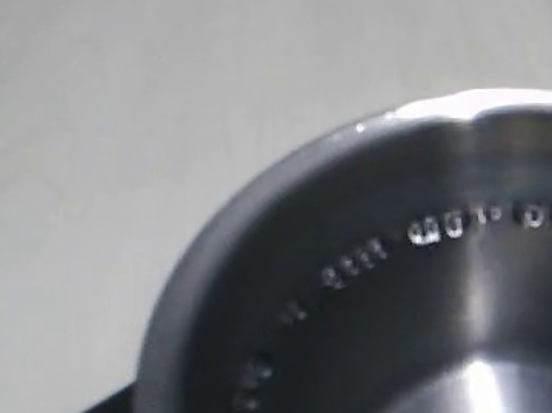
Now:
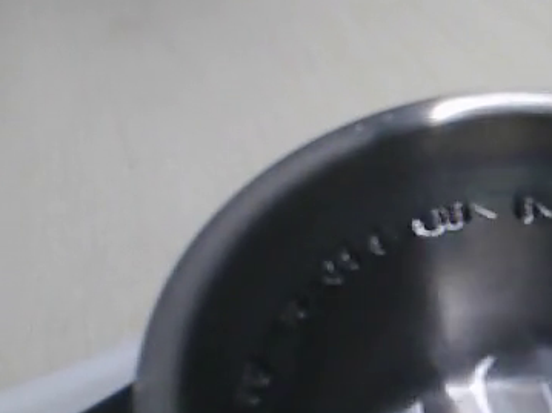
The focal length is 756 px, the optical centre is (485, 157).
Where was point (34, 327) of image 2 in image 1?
out of view
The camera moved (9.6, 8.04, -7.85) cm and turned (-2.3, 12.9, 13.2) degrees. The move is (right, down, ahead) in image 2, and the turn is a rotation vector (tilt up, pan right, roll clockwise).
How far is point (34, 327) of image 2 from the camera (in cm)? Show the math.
In image 1: out of view, so can't triangulate
Estimated depth: about 19.0 cm
